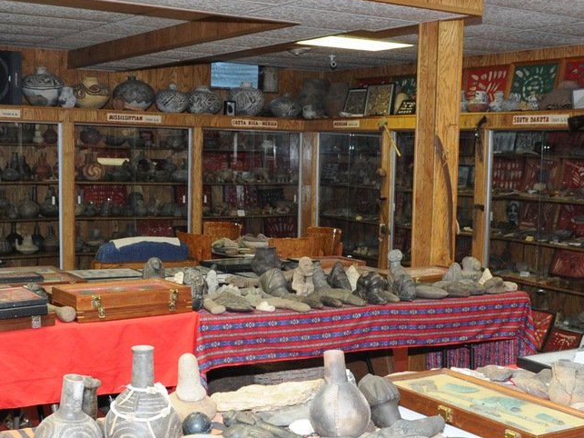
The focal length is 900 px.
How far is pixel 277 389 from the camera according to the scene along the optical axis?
289 centimetres

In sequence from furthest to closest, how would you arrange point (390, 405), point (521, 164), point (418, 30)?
point (521, 164) → point (418, 30) → point (390, 405)

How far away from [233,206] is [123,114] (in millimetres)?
1571

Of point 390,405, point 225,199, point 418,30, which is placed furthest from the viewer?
point 225,199

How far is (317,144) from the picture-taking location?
9.63 m

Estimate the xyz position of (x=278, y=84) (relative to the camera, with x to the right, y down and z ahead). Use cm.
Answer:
(-15, -149, 1021)

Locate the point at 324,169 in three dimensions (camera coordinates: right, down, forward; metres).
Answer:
(0.35, -0.52, 9.64)

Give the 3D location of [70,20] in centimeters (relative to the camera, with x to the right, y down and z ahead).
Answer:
(-158, -141, 664)

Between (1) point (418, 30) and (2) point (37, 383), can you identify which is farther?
(1) point (418, 30)

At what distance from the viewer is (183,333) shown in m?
4.34

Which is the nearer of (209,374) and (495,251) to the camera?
(209,374)

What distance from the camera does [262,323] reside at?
14.6 feet

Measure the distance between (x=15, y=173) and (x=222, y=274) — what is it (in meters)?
3.66

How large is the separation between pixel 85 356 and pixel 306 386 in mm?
1514

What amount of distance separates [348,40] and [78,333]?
4.05 meters

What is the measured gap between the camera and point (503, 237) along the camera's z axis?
788cm

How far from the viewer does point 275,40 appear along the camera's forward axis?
6734 mm

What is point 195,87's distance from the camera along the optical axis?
365 inches

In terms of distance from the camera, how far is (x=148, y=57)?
313 inches

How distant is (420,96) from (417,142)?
0.93 ft

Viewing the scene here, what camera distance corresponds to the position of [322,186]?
9670mm

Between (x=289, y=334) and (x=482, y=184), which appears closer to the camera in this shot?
(x=289, y=334)

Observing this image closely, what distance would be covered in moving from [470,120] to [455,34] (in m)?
2.58
